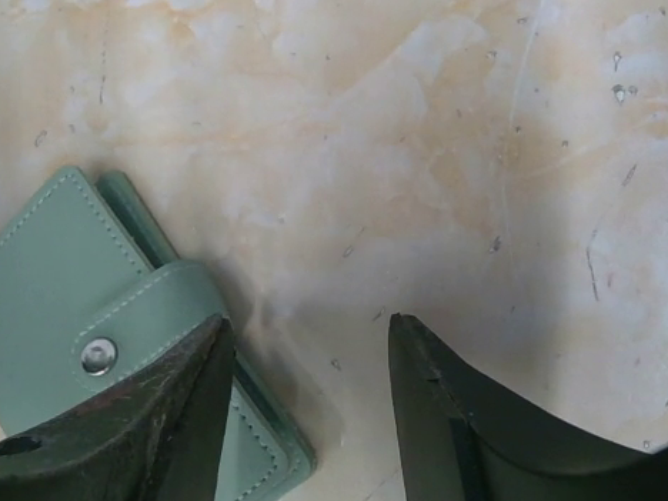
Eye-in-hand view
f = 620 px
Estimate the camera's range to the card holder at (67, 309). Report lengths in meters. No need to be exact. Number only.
0.17
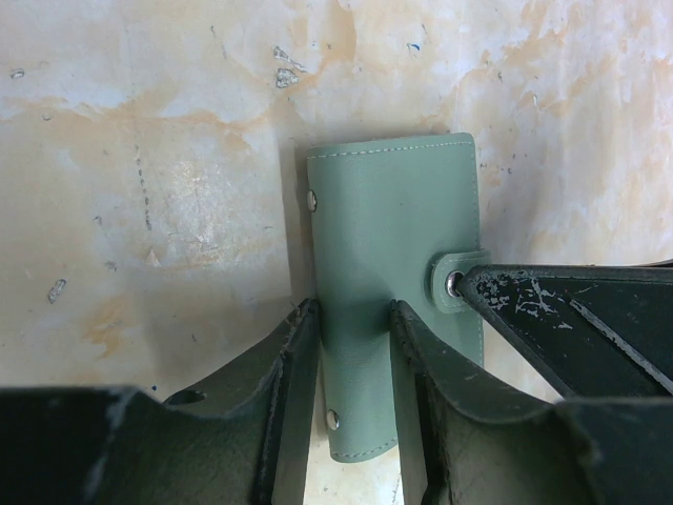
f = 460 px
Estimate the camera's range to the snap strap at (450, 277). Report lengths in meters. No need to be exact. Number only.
0.17
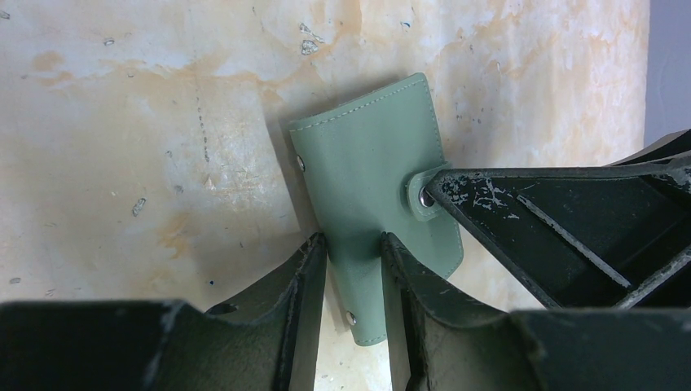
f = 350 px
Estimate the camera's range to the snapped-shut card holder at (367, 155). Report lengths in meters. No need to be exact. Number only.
0.14
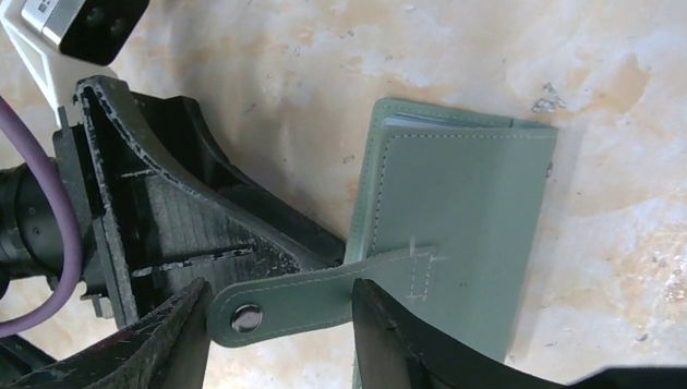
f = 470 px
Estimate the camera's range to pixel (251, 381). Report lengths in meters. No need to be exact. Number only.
0.27
